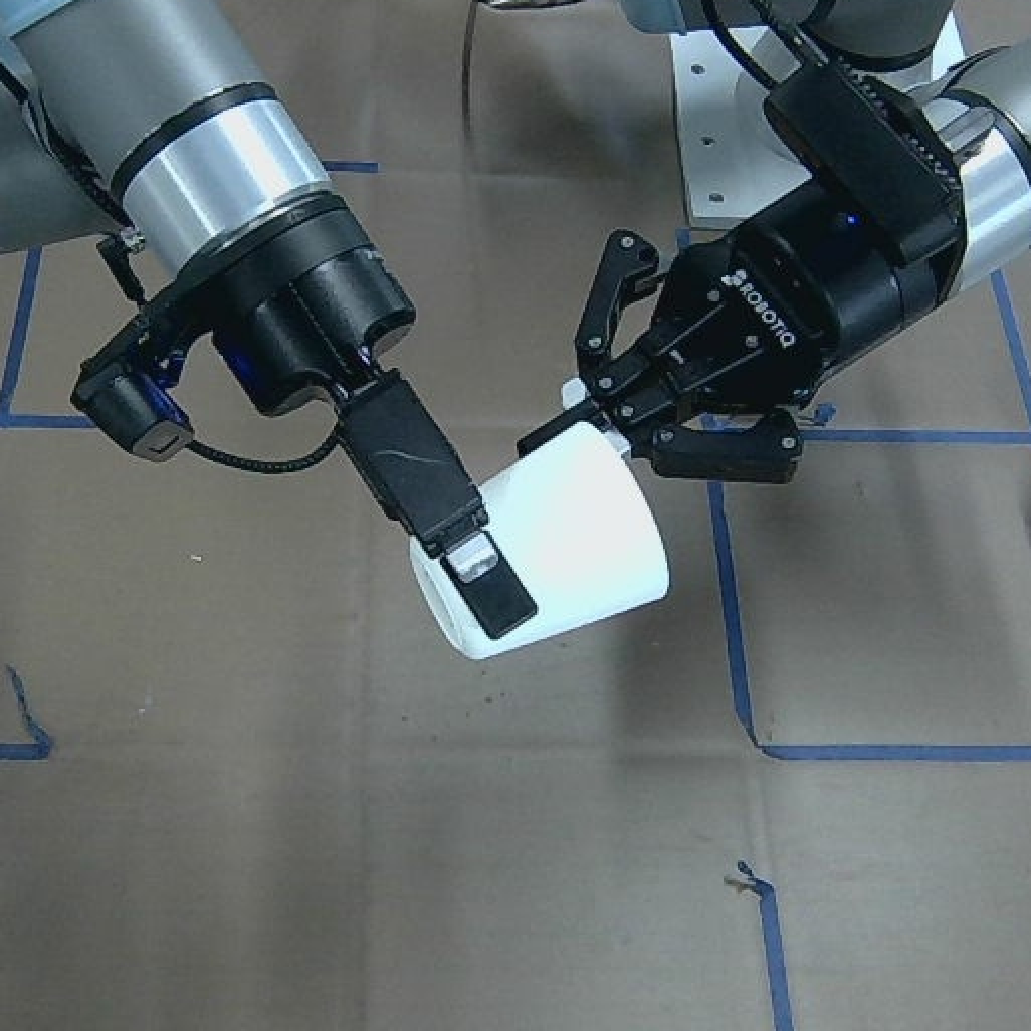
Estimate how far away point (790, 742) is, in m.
0.868
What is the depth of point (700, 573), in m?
0.925
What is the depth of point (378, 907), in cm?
80.4
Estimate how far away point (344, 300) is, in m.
0.527
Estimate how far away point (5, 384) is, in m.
0.978
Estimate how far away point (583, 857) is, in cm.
82.9
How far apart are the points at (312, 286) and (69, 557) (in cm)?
44.3
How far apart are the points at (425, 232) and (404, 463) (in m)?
0.607
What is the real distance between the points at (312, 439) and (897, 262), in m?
0.496
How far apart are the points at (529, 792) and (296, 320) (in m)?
0.407
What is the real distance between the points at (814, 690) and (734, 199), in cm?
40.8
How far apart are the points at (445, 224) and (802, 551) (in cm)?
37.3
